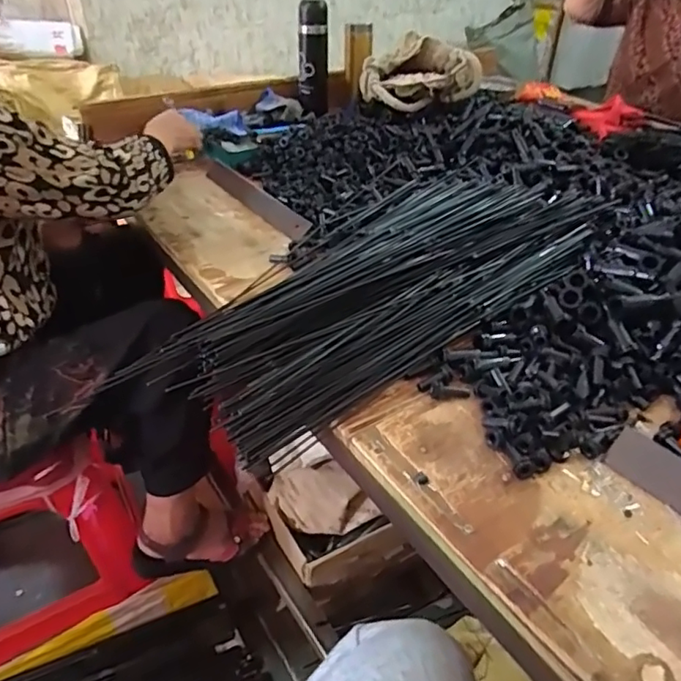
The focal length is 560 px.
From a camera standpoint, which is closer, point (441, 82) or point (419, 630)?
point (419, 630)

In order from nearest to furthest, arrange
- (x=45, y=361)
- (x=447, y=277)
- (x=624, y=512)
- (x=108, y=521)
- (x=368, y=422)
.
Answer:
(x=624, y=512)
(x=368, y=422)
(x=447, y=277)
(x=45, y=361)
(x=108, y=521)

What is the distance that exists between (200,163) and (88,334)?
40.3 centimetres

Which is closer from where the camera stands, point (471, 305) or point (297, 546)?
point (471, 305)

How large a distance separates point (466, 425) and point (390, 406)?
0.075 m

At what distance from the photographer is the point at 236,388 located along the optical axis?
1.793ft

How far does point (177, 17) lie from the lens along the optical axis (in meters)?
2.168

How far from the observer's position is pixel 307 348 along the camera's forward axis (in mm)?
578

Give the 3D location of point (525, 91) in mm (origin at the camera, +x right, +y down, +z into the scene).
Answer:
(421, -567, 1271)

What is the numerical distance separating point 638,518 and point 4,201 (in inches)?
29.06

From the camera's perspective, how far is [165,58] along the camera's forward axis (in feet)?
7.887

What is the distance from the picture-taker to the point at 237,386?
21.55 inches

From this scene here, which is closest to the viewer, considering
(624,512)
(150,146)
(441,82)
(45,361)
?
(624,512)

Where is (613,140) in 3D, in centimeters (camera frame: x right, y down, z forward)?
(49.8, -36.6, 102.0)

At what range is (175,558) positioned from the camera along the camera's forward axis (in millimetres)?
964

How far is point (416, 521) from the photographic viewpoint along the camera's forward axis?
459 millimetres

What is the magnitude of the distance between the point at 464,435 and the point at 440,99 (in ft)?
2.825

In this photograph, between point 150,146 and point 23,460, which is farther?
point 150,146

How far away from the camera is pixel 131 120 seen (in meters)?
1.102

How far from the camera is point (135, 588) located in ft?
3.444

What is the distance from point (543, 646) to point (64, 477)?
74.1 cm

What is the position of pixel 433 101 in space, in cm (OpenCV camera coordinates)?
(19.0, -49.0, 114.5)

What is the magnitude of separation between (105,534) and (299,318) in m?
0.603
